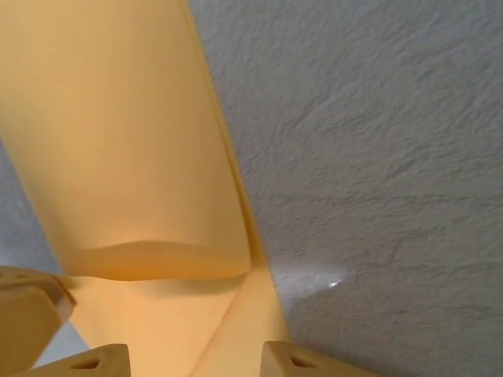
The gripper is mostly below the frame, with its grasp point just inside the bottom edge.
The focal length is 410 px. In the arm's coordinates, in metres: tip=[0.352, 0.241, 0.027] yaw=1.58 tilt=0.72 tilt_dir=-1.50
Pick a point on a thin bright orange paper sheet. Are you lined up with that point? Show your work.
Thin bright orange paper sheet: at (87, 61)
Going straight down, the gripper lands at: (237, 324)
Gap right in the image ≈ -0.047 m
Gap up in the image ≈ 0.060 m
Image right, in the arm's axes = (cos(yaw), sin(yaw)) = (cos(1.58), sin(1.58)) = (-0.009, 1.000)
Image up, in the arm's axes = (-sin(yaw), cos(yaw)) = (-1.000, -0.009)
Move = gap right × image right + gap up × image up = -0.047 × (-0.009, 1.000) + 0.060 × (-1.000, -0.009) = (-0.060, -0.048) m
New position = tip + move = (0.352, 0.241) + (-0.060, -0.048) = (0.292, 0.193) m
Length of the move = √((-0.060)² + (-0.048)²) = 0.077 m
Lined up (within 0.02 m)? 0.077 ≥ 0.02, so no
